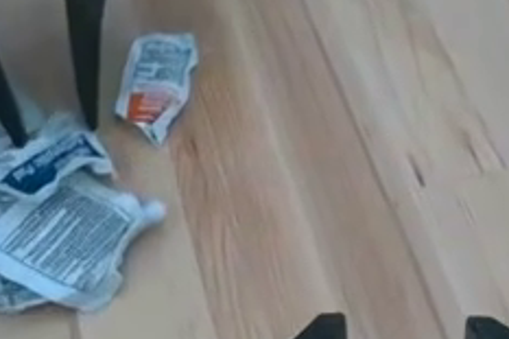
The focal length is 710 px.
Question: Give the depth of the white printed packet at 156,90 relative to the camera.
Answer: 0.288 m

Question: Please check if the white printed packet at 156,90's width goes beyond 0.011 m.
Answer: yes

